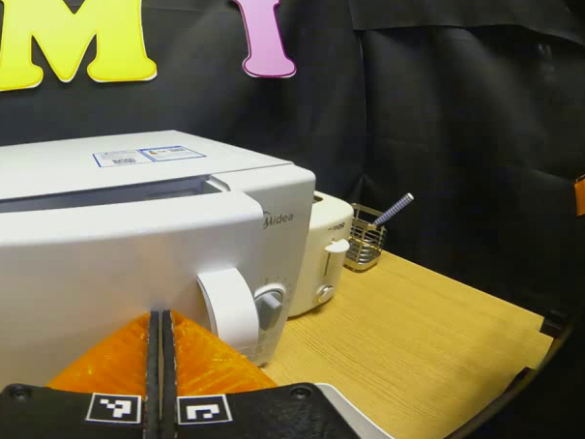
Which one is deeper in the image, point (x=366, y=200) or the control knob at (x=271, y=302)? My answer is point (x=366, y=200).
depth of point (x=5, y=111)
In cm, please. It's about 32.9cm away.
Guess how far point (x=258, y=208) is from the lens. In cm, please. It's 15.0cm away.
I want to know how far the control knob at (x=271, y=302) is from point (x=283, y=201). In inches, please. Estimated: 3.2in.
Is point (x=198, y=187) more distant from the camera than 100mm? yes
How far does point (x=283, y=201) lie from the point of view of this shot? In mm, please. Approximately 189mm.
